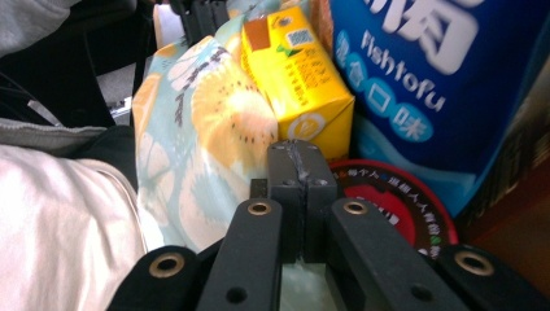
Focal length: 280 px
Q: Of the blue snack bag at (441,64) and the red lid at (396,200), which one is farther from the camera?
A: The red lid.
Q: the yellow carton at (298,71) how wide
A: About 2.8 cm.
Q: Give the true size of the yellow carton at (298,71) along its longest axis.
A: About 7.3 cm.
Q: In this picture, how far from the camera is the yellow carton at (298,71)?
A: About 10.7 cm.
